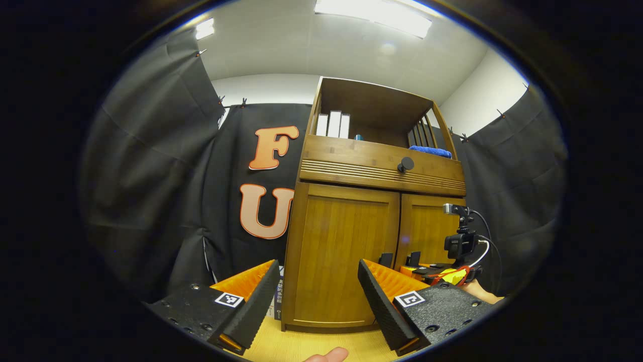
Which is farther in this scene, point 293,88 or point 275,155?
point 293,88

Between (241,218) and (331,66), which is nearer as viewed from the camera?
(241,218)

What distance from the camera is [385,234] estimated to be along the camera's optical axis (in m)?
0.349

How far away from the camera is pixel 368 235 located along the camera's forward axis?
1.144ft

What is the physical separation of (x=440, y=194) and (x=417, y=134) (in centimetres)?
55.7

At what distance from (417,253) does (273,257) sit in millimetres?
729

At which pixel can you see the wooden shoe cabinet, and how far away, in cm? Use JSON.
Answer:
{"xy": [346, 241], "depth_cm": 34.5}

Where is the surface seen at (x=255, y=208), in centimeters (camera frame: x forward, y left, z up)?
(81.6, 34.7, -15.2)

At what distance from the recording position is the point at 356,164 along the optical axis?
15.84 inches

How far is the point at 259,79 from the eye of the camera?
162.9 centimetres

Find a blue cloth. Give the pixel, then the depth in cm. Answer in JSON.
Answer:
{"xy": [429, 150], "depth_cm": 44.0}

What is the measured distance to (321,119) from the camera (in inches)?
22.22

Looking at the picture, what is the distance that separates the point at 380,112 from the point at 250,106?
2.938 ft

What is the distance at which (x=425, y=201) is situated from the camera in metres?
0.374

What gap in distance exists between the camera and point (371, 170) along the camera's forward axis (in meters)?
0.396

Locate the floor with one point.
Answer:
(301, 344)

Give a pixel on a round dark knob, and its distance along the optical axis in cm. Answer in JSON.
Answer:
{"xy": [405, 165], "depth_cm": 36.9}

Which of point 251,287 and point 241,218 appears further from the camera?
point 241,218

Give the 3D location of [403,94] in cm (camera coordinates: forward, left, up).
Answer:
(59.9, -41.2, 50.5)

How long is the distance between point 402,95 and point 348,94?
0.900ft

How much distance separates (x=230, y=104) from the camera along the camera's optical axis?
100.1cm
